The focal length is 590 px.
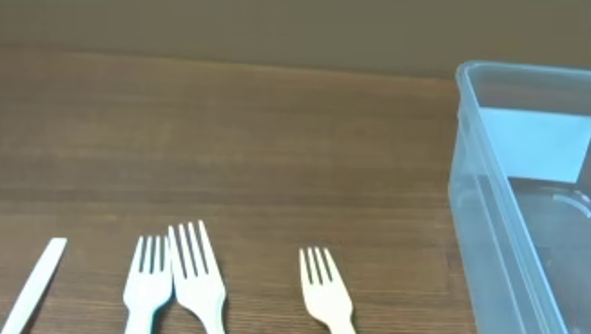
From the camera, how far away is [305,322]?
12.99 inches

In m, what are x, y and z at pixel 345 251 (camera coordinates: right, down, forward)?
(0.033, 0.054, 0.381)

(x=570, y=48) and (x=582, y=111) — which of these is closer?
(x=582, y=111)

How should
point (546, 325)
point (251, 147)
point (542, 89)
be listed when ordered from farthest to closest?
point (251, 147)
point (542, 89)
point (546, 325)

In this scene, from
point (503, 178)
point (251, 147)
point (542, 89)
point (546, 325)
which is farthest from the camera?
point (251, 147)

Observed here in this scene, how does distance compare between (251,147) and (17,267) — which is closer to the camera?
(17,267)

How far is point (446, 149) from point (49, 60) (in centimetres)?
40.2

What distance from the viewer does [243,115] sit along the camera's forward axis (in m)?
0.53

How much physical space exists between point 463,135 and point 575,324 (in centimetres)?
13.3

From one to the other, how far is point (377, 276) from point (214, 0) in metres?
0.35

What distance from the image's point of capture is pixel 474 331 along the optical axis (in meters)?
0.33

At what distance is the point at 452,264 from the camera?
1.226 feet

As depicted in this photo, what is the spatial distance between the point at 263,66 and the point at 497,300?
0.40 m

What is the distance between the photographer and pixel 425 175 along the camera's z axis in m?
0.46

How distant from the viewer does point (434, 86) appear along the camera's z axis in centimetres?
59.8

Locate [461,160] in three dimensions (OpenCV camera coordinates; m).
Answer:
(0.111, -0.004, 0.384)

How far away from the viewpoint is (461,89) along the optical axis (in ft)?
1.24

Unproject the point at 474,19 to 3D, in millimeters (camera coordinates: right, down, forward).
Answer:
(181, -150, 581)

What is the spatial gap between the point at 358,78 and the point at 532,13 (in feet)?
0.62

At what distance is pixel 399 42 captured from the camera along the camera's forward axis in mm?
601

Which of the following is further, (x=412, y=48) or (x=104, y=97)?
(x=412, y=48)

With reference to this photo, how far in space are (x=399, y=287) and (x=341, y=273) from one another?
37mm

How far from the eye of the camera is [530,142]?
422mm
